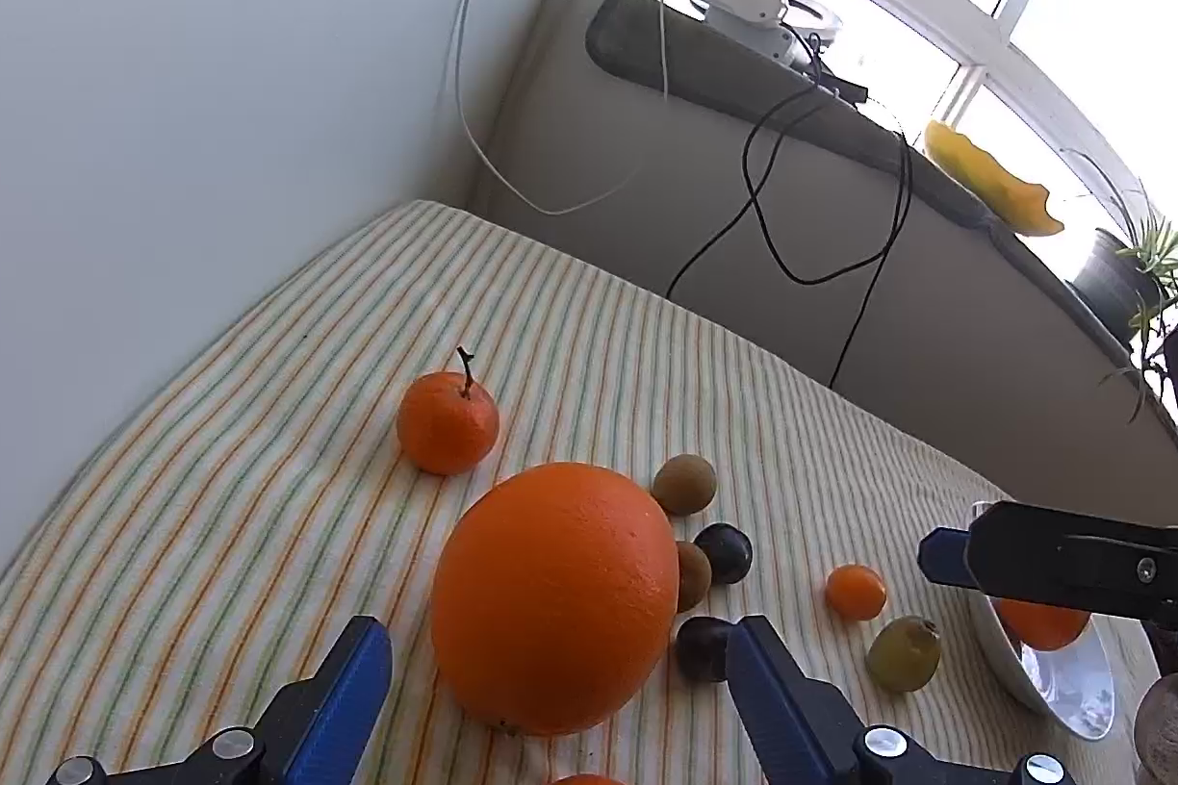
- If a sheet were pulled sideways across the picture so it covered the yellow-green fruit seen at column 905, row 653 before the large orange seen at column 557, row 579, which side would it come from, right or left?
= right
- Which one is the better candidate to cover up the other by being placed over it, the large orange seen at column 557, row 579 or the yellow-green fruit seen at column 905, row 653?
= the large orange
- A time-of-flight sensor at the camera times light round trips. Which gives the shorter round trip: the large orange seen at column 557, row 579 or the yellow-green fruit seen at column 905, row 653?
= the large orange
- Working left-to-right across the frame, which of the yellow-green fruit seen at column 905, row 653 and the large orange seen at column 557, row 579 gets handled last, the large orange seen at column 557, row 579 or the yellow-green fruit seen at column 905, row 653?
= the yellow-green fruit
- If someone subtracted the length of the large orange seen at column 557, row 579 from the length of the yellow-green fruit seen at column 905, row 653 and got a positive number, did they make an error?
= yes
